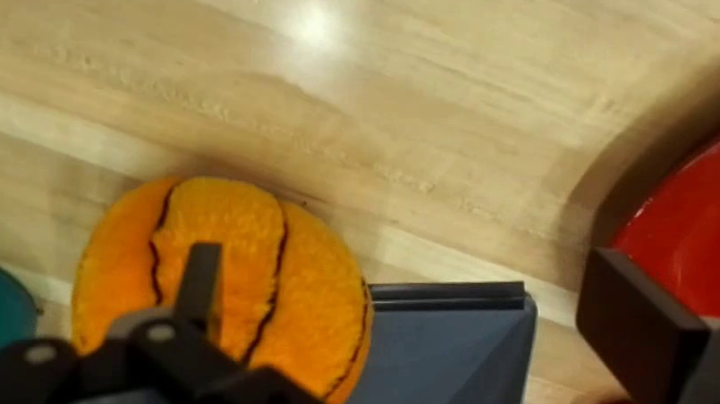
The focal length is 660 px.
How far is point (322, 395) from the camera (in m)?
0.264
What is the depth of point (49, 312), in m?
0.417
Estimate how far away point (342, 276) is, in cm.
27.3
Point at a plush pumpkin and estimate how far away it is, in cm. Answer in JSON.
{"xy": [297, 298], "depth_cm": 25.7}
